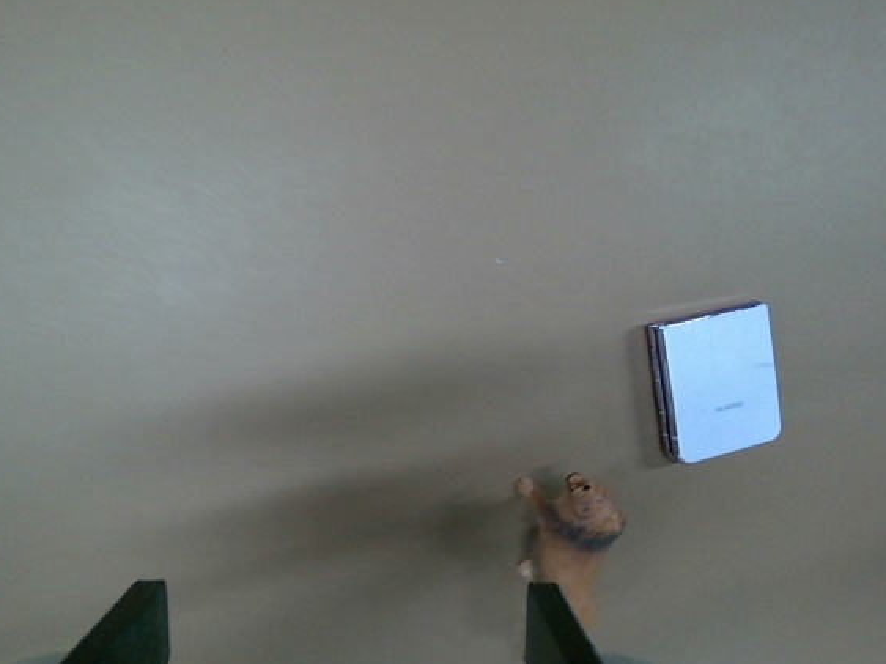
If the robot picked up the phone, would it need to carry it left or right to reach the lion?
Left
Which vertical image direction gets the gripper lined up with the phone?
Up
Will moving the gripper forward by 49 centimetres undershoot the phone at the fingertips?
No
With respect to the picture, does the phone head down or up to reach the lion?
Down
